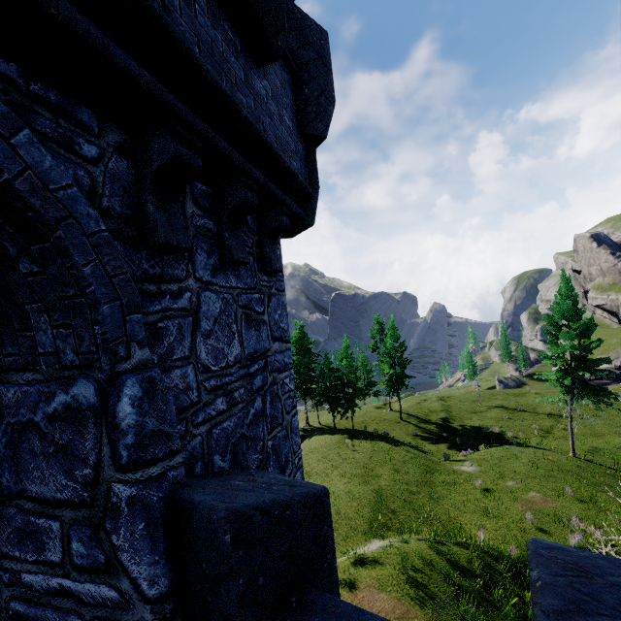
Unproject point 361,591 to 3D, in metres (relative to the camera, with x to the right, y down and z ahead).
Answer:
(1.94, 10.72, 11.85)

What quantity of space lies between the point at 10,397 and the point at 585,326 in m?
32.6

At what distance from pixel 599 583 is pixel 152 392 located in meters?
2.49

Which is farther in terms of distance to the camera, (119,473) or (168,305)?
(168,305)

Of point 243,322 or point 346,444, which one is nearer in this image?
point 243,322

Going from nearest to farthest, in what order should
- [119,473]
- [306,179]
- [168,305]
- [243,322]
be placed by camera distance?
[119,473] < [168,305] < [243,322] < [306,179]

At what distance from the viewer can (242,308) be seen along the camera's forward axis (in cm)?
357

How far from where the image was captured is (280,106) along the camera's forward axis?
13.3 ft

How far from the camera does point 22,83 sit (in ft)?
5.27

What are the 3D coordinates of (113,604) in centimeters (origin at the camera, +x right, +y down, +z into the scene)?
(-122, 182, 192)

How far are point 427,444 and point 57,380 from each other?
3685cm

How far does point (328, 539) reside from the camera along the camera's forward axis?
2.71m

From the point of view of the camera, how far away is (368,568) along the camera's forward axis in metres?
12.9

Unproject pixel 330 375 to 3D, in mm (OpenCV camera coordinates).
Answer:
(2336, 7693, 36469)

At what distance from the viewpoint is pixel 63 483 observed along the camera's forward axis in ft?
6.58

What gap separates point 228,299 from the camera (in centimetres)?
331

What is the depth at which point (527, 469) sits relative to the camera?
2330 centimetres

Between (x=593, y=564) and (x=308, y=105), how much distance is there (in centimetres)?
574

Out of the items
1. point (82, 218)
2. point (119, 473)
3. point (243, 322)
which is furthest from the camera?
point (243, 322)

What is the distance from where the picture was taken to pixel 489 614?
37.6ft

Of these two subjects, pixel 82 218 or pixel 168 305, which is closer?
pixel 82 218

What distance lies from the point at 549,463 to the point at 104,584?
103ft

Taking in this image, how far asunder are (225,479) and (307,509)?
0.70 meters
